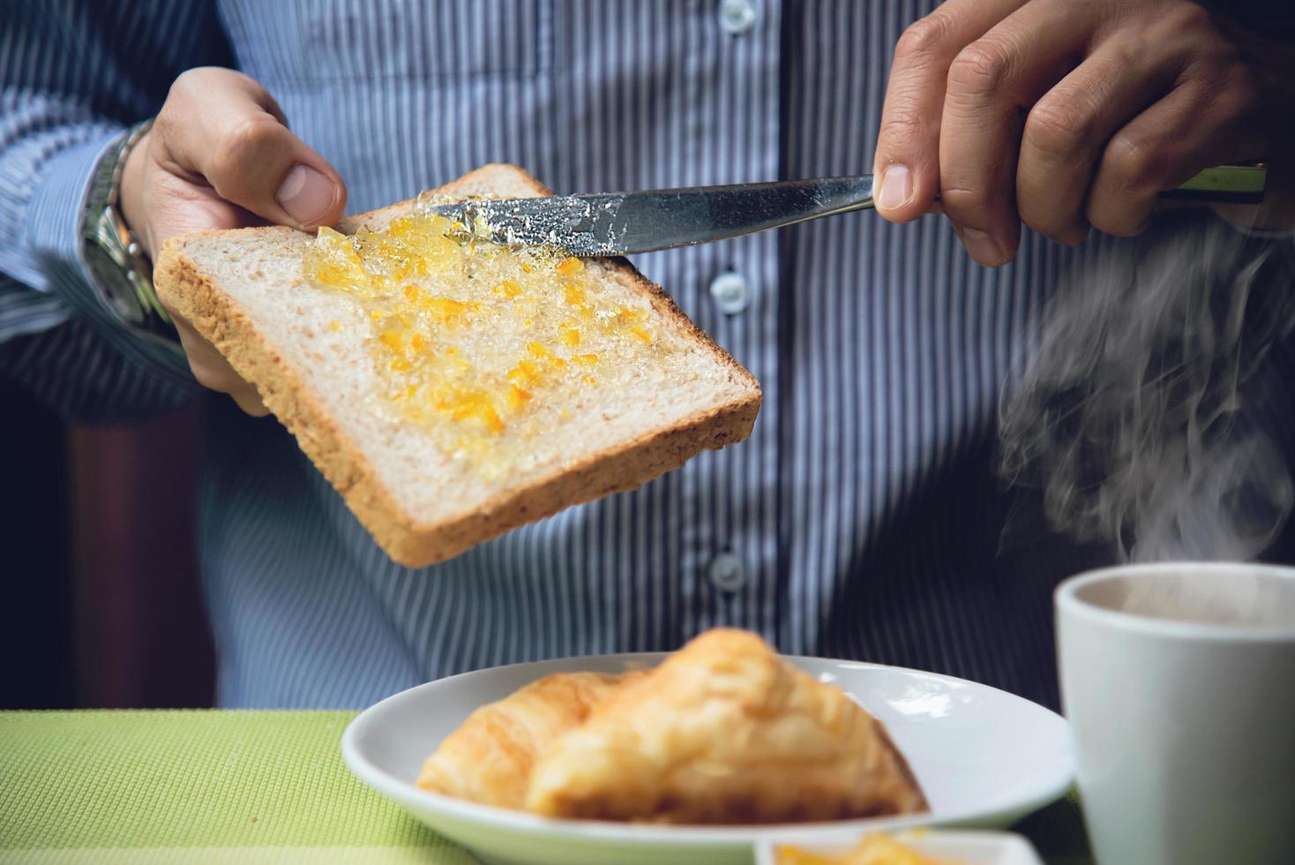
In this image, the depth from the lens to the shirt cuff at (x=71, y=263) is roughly 0.450 m.
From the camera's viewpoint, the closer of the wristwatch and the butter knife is the butter knife.
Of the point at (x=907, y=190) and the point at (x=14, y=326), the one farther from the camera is the point at (x=14, y=326).
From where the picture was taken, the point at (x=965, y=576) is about 0.482 m away.
